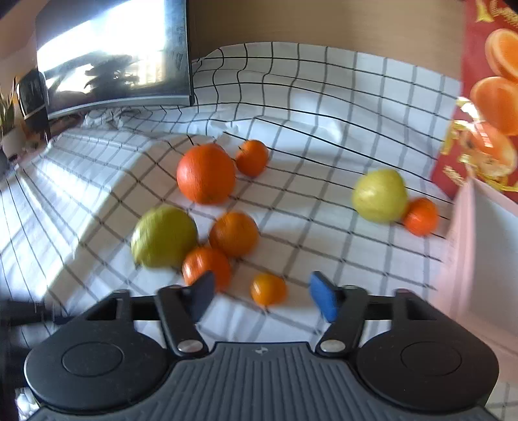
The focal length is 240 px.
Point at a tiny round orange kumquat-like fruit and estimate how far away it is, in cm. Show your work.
Position in the image: (269, 289)
Edges: (251, 284), (286, 298)
Span in pixels = √((286 - 251)² + (298 - 284)²) = 38 px
Real span ≈ 3.2 cm
Distance = focal length · real span / span in pixels = 240 · 3.2 / 38 = 20.2 cm
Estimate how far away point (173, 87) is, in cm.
31.0
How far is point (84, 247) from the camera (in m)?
0.24
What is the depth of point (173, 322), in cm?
6.5
